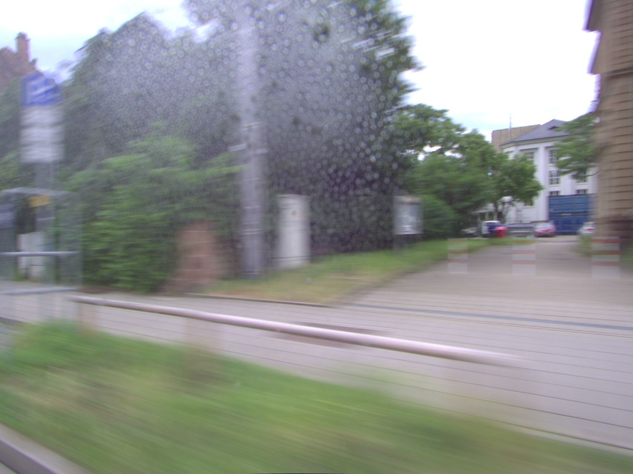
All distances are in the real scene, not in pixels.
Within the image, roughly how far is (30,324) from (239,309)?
343 centimetres

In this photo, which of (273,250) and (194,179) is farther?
(273,250)

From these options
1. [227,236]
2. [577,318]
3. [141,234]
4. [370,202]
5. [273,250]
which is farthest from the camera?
[370,202]

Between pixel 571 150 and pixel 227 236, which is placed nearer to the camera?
pixel 227 236

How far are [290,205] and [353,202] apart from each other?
401cm

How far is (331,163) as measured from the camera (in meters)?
12.7

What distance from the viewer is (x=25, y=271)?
12.0 metres

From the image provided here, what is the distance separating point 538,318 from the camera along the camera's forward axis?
588 centimetres

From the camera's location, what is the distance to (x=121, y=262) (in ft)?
30.6

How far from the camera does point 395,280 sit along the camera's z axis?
383 inches

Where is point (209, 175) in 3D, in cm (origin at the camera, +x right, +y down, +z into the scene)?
(-243, -134, 874)

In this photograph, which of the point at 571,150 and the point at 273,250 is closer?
the point at 273,250

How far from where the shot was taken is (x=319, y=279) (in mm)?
9046

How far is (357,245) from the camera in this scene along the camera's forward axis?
15402 millimetres

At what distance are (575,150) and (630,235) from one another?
29.1 metres

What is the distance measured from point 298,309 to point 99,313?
11.6 feet

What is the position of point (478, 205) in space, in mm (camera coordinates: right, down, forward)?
(12530, -2354, 30895)

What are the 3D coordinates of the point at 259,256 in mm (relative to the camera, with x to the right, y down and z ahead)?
(-1406, 455, 9449)

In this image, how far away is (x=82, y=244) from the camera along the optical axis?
10179mm

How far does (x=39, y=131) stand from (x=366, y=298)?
6038 millimetres

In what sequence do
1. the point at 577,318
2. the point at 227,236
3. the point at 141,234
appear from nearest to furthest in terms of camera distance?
the point at 577,318 < the point at 141,234 < the point at 227,236

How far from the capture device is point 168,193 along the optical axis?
9.18 metres

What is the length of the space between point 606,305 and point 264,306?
5.68 metres
